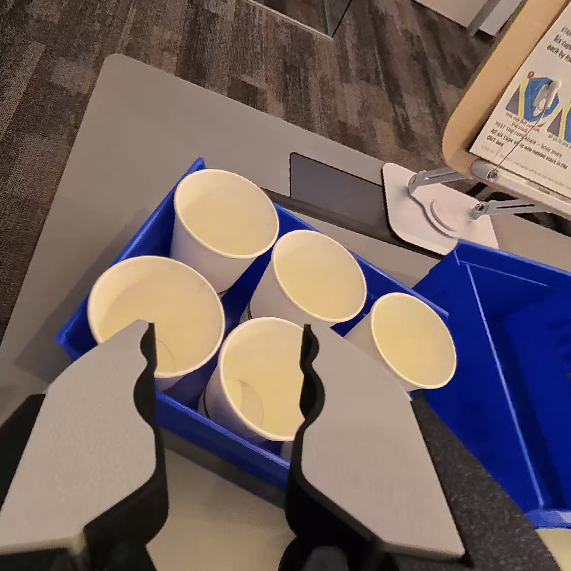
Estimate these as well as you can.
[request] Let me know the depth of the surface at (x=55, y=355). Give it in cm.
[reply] 29.3 centimeters
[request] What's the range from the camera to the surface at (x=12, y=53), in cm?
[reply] 146.1 centimeters
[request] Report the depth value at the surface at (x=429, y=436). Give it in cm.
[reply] 8.3 centimeters
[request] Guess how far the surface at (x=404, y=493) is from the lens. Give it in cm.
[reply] 6.8 centimeters
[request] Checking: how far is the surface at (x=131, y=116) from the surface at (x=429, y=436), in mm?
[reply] 522 millimeters
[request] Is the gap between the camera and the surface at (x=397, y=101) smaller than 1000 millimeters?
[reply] No
